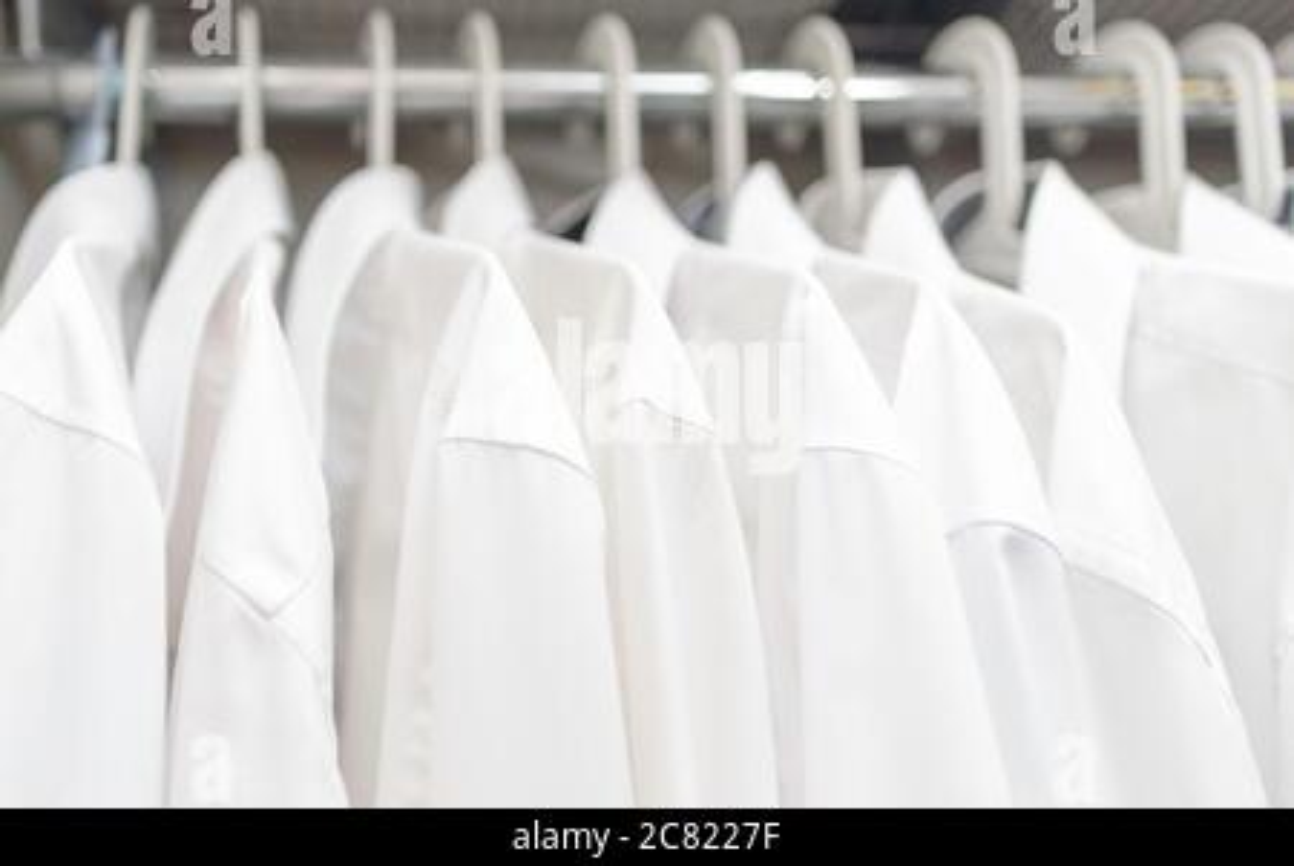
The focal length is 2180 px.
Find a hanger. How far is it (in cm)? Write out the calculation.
Location: (996, 110)
Edge pixels: (970, 18), (1016, 231)
Size in pixels = √((1016 - 970)² + (231 - 18)²) = 218 px
Actual size ≈ 9.0 cm
Distance from the camera = focal length × actual size / size in pixels = 2180 × 9.0 / 218 = 90.0 cm
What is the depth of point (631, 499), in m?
0.69
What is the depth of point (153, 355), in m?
0.77
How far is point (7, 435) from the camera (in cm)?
66.3
